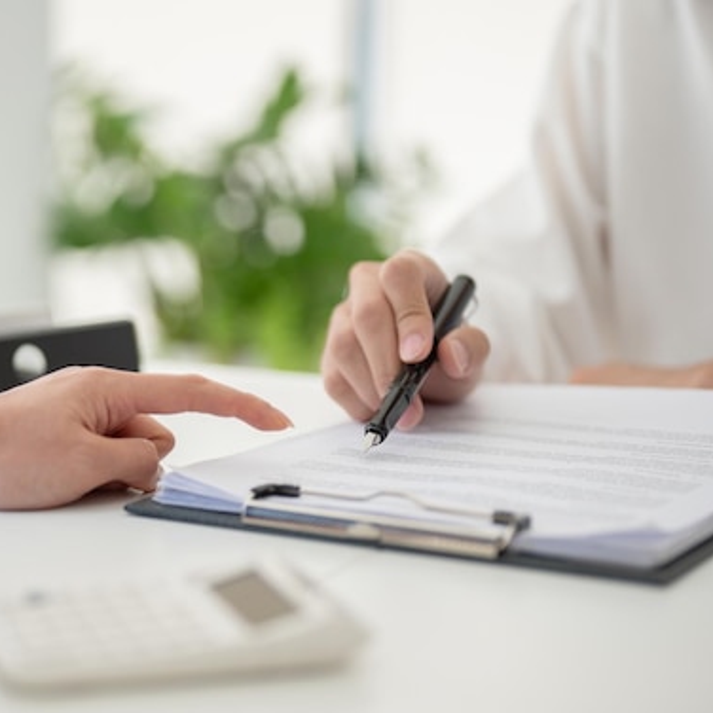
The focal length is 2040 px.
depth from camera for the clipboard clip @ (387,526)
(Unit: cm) 87.0cm, roughly.
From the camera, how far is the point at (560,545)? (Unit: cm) The depth is 84.3cm.
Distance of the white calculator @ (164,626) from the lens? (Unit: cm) Its depth is about 72.9cm.
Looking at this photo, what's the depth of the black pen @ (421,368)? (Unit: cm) It's roughly 107.9cm from the lens.
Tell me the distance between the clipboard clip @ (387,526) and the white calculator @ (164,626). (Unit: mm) 174mm or so.
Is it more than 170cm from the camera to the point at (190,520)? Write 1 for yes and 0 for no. 0
